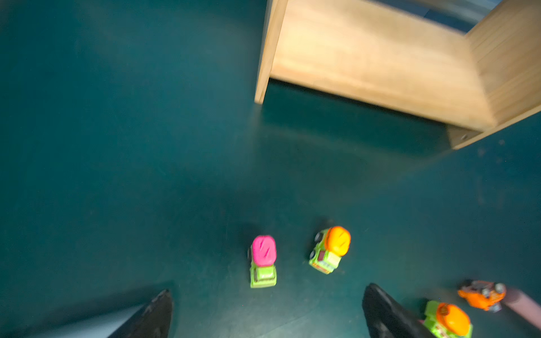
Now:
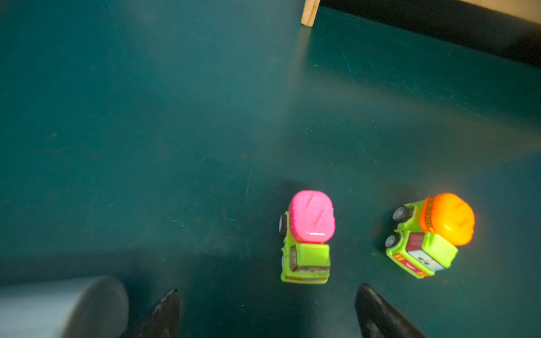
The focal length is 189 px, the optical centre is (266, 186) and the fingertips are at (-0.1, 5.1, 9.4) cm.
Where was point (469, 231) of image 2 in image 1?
[346, 247]
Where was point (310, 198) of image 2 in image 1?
[262, 242]
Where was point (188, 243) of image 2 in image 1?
[193, 273]
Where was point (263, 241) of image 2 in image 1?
[239, 265]
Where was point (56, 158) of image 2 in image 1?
[95, 230]
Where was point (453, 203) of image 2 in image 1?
[338, 233]
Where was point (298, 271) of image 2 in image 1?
[258, 282]
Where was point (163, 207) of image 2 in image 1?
[174, 252]
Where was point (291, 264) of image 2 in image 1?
[255, 278]
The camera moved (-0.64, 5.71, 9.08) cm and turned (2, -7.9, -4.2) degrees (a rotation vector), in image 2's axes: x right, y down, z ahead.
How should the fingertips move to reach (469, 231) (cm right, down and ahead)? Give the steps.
Same point in image 1: (346, 247)
Lens distortion: small
With the camera's turn undone = (346, 247) rotated by (-2, 7.9, 4.2) degrees = (375, 266)
Disparity in x = 375 - 469 = -94 px
Pixels from centre = 375 - 266 = 109 px
Depth = (focal length * move right - pixels from centre * move ahead) / disparity = (189 * (-0.64) - 109 * 9.08) / (-94) = (-120.96 - 989.72) / (-94) = -1110.68 / (-94) = 11.8 cm
Right of the camera ~ 12.7 cm
Down from the camera ~ 2.5 cm
From the fingertips = (right, down, depth) - fingertips = (12.7, 2.5, 11.8) - (-0.1, 5.1, 9.4) = (12.8, -2.6, 2.4) cm
Would closing now pinch that exact spot? no
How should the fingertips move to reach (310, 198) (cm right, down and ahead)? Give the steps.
Same point in image 1: (262, 242)
Lens distortion: small, but non-square pixels can throw off triangulation
Depth by eye ~ 11.4 cm
Right of the camera = (x - centre x) * depth / focal length = (310 - 266) * 11.4 / 189 = 2.7 cm
Down from the camera = (y - centre y) * depth / focal length = (198 - 186) * 11.4 / 189 = 0.7 cm
From the fingertips = (right, down, depth) - fingertips = (2.7, 0.7, 11.4) - (-0.1, 5.1, 9.4) = (2.8, -4.4, 2.0) cm
Would closing now pinch that exact spot? no
